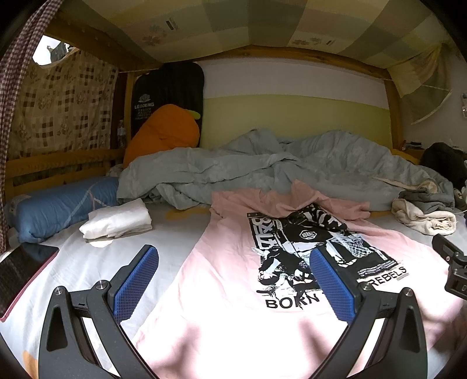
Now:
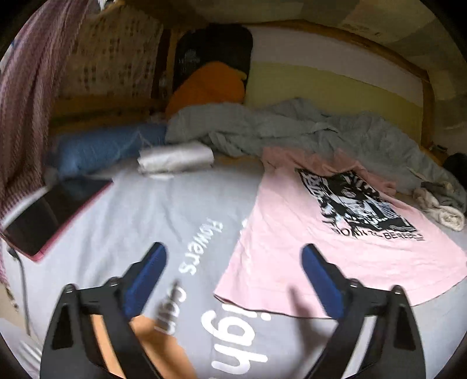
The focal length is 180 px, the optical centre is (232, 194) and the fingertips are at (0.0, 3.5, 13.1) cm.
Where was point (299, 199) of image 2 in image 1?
[234, 261]
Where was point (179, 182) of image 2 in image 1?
[113, 250]
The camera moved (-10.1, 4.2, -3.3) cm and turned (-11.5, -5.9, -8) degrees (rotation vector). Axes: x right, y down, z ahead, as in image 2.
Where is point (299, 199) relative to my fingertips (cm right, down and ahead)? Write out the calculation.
Match in image 1: (234, 261)
Lens distortion: too large to triangulate
Estimated depth ≈ 31.3 cm
Right of the camera ≈ 12.3 cm
Down from the camera ≈ 0.8 cm
Offset = (right, down, depth) - fingertips = (12.3, 0.8, 31.3) - (0.0, 3.5, 13.1) = (12.3, -2.7, 18.2) cm
Between the fingers? no
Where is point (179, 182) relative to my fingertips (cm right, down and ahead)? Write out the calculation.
Match in image 1: (113, 250)
Lens distortion: too large to triangulate
Estimated depth ≈ 34.1 cm
Right of the camera ≈ -10.5 cm
Down from the camera ≈ -2.3 cm
Offset = (right, down, depth) - fingertips = (-10.5, -2.3, 34.1) - (0.0, 3.5, 13.1) = (-10.5, -5.8, 21.0) cm
Between the fingers? no
